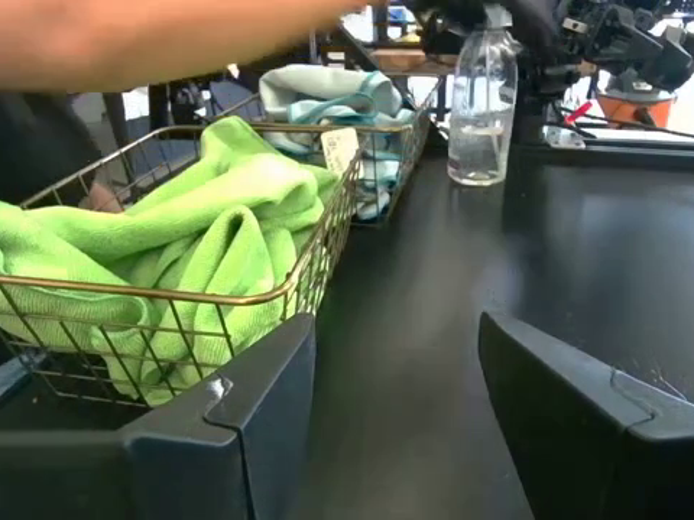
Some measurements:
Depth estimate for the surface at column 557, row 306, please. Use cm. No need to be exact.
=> about 40 centimeters
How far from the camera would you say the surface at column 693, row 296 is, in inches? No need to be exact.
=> about 16 inches
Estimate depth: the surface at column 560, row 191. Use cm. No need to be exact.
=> about 61 centimeters
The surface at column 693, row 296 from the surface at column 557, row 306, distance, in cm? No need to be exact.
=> about 13 centimeters
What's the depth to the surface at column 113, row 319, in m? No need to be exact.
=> about 0.27 meters
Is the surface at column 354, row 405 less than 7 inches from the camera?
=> nope
